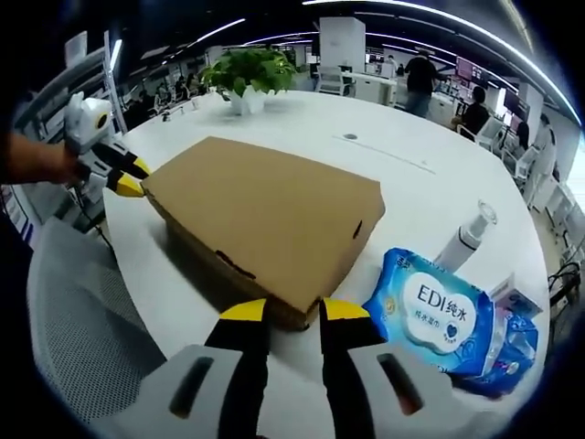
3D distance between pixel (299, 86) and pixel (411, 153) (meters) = 4.567
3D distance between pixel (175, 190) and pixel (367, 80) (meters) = 3.198
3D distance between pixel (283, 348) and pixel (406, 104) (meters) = 3.009
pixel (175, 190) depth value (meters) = 0.202
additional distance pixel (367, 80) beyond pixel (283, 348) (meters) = 2.102
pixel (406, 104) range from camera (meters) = 2.042
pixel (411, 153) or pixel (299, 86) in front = pixel (411, 153)
